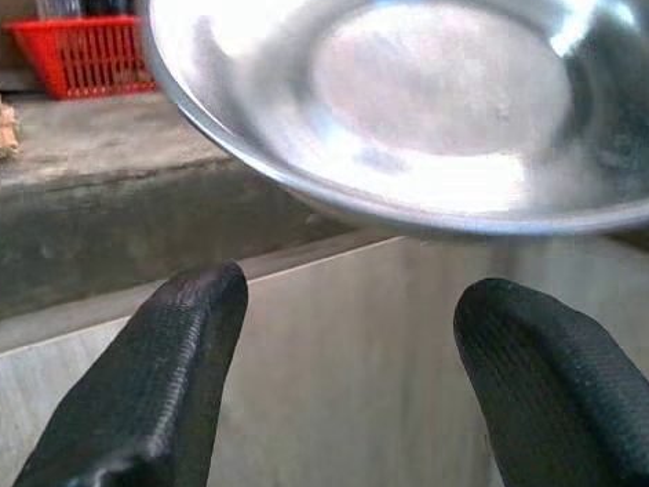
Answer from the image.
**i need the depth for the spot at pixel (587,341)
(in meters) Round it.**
0.07 m

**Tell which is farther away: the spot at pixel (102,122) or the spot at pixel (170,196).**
the spot at pixel (102,122)

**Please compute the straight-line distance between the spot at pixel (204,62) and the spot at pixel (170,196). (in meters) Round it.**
0.20 m

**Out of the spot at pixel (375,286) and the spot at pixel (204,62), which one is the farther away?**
the spot at pixel (375,286)

